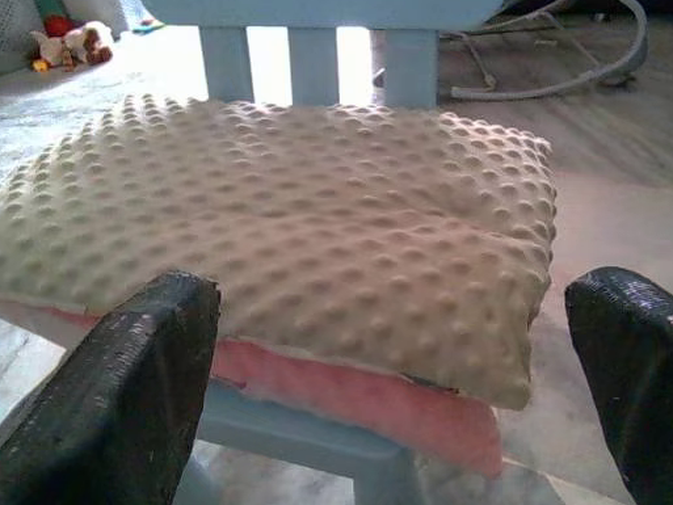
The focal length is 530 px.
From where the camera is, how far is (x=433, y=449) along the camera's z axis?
0.32 meters

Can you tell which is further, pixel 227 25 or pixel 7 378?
pixel 7 378

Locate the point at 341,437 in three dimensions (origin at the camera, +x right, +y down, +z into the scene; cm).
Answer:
(0.4, 12.3, 35.9)

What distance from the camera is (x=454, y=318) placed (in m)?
0.28

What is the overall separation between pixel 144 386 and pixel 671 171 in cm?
115.5

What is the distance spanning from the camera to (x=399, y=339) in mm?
285

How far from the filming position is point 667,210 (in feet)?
3.02

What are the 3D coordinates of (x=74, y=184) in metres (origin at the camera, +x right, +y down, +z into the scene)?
(-0.186, -0.048, 0.390)

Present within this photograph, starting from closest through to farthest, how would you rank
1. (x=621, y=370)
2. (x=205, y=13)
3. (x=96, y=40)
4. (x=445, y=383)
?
(x=621, y=370) → (x=445, y=383) → (x=205, y=13) → (x=96, y=40)

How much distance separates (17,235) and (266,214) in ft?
0.53

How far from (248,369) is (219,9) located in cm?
34.1

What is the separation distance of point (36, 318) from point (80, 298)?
60 mm

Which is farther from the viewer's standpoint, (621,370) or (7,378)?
(7,378)

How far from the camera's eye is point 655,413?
2.92 inches

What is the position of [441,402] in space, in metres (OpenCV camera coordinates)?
(0.059, 0.083, 0.298)

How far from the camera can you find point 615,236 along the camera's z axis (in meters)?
0.89

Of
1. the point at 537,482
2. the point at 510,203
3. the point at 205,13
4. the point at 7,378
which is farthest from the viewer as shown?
the point at 7,378

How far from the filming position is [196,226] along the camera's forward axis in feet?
1.13

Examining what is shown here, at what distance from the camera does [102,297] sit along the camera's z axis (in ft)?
1.08

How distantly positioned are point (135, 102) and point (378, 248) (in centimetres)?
31.7

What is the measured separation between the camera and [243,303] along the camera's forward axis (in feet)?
1.00

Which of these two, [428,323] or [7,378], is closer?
[428,323]

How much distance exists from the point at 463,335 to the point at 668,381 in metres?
0.21
